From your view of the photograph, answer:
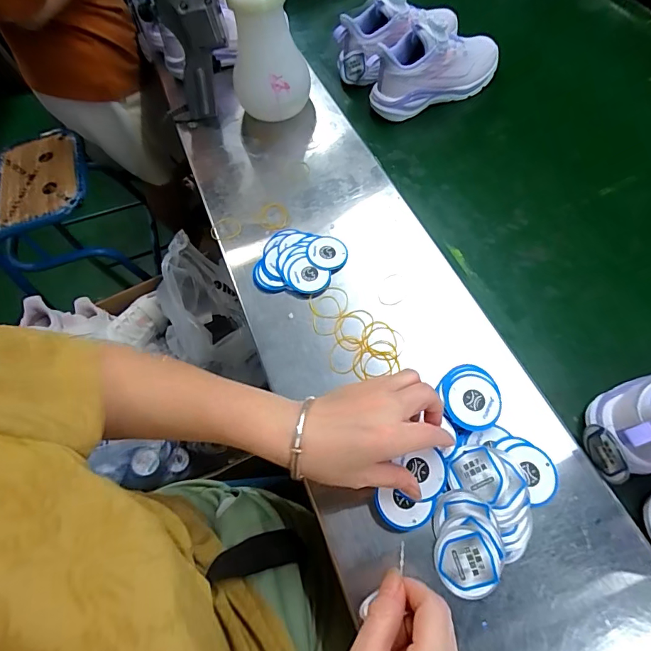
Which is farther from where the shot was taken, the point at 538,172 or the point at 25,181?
the point at 25,181

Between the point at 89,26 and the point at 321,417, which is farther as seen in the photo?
the point at 89,26

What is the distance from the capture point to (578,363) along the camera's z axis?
438mm

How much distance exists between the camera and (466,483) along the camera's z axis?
37.1 cm

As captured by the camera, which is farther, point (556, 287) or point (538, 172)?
point (538, 172)

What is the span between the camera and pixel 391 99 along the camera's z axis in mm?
588

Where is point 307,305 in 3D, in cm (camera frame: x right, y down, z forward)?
(-1.9, -2.6, 47.6)

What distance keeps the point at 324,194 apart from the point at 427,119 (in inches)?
9.36

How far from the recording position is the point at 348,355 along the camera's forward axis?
0.445 m

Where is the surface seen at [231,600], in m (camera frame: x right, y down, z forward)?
(-0.078, 0.226, 0.377)

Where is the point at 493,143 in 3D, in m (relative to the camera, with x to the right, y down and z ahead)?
(0.243, -0.266, 0.572)

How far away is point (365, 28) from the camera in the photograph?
2.001 feet

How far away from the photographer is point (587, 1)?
72.1 cm

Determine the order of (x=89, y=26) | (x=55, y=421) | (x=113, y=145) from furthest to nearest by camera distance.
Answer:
(x=113, y=145) → (x=89, y=26) → (x=55, y=421)

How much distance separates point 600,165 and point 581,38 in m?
0.322

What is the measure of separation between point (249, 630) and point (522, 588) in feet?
0.728

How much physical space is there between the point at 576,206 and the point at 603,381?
0.756 ft

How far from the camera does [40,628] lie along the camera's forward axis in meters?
0.197

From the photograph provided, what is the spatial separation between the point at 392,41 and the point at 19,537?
0.703m

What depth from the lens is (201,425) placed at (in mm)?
335

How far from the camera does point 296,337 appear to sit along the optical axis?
0.457m

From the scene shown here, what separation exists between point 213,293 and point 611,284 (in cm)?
64.8

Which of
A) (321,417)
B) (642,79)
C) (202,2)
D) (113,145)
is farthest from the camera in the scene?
(113,145)
